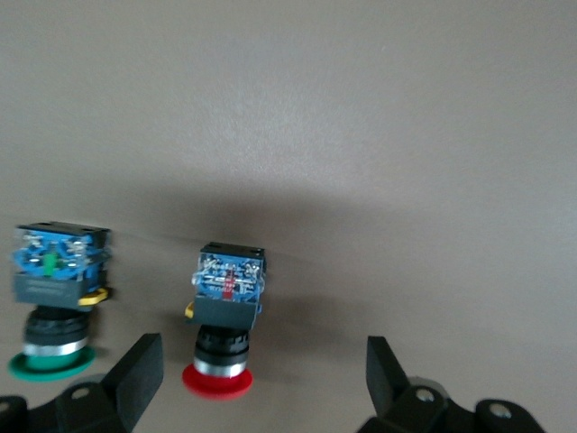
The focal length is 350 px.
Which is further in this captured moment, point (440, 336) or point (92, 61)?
point (440, 336)

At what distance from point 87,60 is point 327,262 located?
0.172 meters

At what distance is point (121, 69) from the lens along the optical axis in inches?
7.34

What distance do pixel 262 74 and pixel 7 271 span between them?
0.593 feet

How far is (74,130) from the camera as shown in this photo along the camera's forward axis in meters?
0.188

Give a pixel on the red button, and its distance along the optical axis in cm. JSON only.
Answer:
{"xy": [226, 316], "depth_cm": 17.9}

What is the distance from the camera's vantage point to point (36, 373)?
17.2 cm

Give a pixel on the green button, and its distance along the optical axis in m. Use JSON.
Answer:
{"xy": [55, 306], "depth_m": 0.171}

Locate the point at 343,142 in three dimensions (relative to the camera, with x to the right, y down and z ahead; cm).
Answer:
(3.0, -4.2, 19.8)

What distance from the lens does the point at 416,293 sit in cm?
21.0

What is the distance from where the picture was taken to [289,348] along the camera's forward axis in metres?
0.211

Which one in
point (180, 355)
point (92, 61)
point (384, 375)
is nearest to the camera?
point (384, 375)

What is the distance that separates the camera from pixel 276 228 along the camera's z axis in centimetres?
20.1

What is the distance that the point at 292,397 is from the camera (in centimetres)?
21.4

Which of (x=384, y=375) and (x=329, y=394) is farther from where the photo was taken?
(x=329, y=394)

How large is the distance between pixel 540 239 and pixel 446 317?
0.244ft

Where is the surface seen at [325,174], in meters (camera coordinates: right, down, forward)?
(0.019, -0.025, 0.199)

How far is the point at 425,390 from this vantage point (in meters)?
0.105

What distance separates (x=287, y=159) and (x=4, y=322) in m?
0.187
